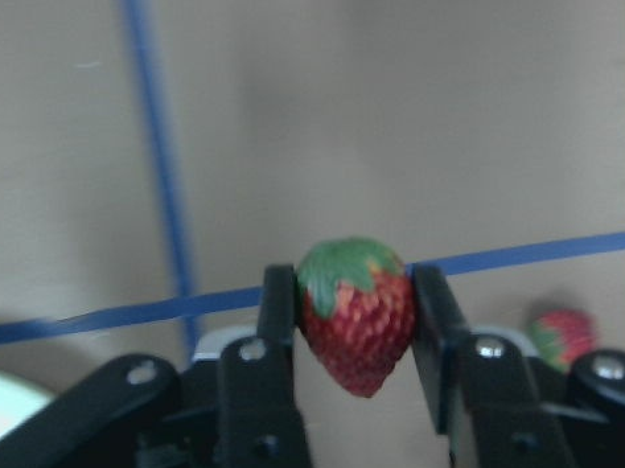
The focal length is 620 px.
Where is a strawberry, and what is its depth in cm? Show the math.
Location: (354, 286)
Endpoints: (351, 238), (363, 396)
Size in the image = sqrt((363 - 351)**2 + (396 - 238)**2) = 158 px
Actual size ~ 3.8 cm
Depth = focal length * actual size / size in the image = 620 * 3.8 / 158 = 14.9 cm
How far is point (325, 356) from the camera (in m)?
0.143
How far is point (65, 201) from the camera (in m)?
0.266
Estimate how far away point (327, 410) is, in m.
0.305
